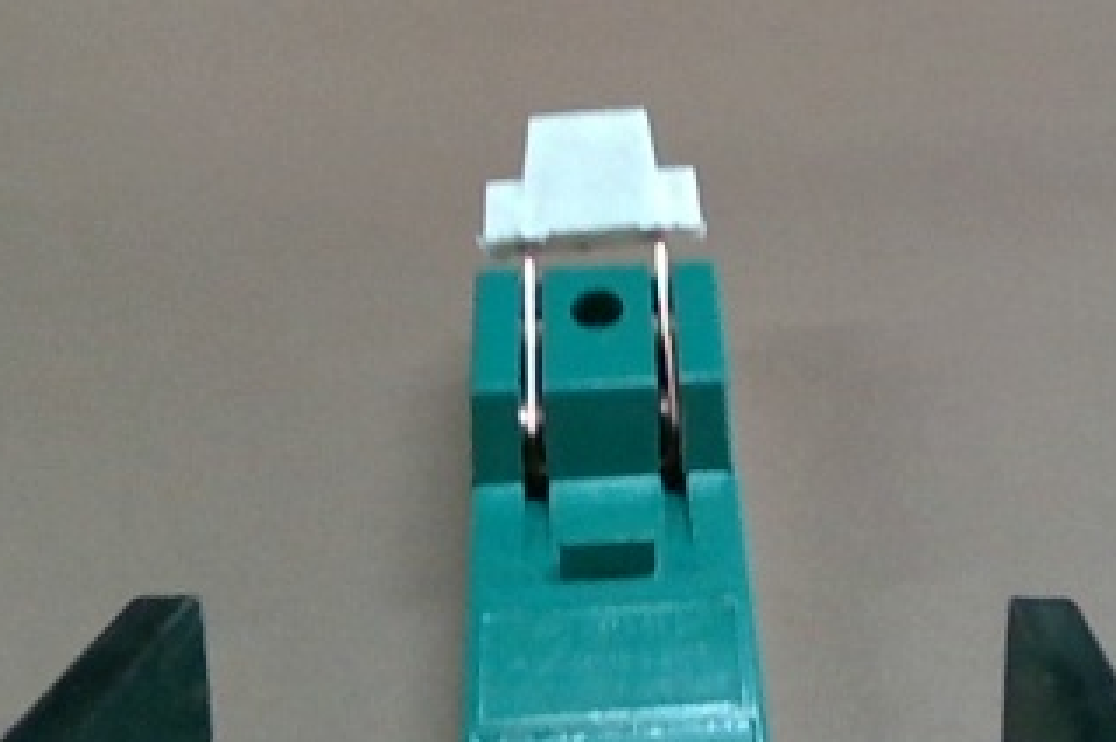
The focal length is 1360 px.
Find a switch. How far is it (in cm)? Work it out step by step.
Location: (617, 656)
Opposite edges: (470, 556), (746, 556)
Size in the image = 746 - 470 = 276 px
Real size ~ 4.2 cm
Distance from the camera = focal length * real size / size in the image = 1360 * 4.2 / 276 = 20.7 cm
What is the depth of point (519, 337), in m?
0.22
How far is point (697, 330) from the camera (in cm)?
22.0
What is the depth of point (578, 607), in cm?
20.2
